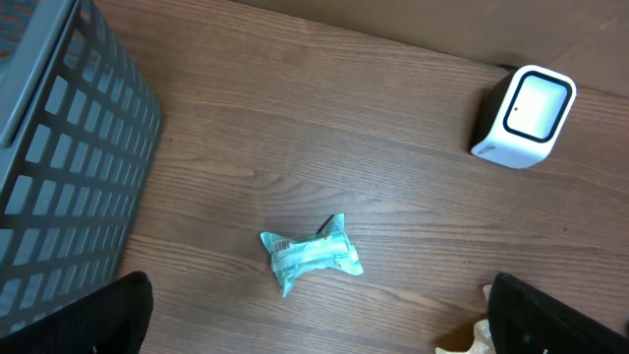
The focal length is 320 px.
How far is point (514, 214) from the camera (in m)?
0.479
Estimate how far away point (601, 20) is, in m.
0.393
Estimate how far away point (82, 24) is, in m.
0.238
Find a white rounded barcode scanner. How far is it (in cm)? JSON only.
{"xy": [527, 104], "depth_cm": 42.4}
